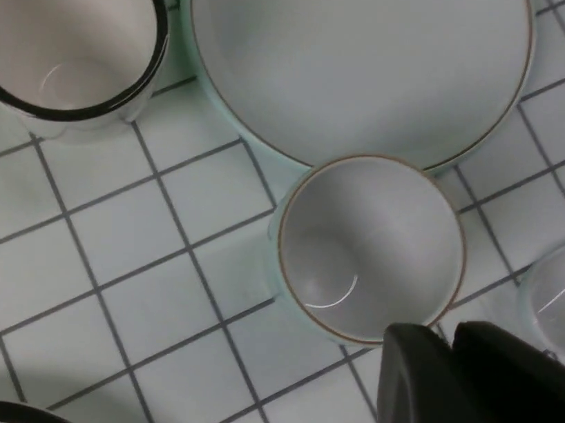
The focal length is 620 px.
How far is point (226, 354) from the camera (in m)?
0.292
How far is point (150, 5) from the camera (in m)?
0.239
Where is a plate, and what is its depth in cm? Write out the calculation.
Pixel: (361, 52)
Edge pixels: (195, 63), (530, 63)
Size in the image = 530 − 195 = 335 px
Physical size ≈ 17.4 cm
Distance = focal length × physical size / size in the image = 620 × 17.4 / 335 = 32.2 cm
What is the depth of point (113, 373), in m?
0.285
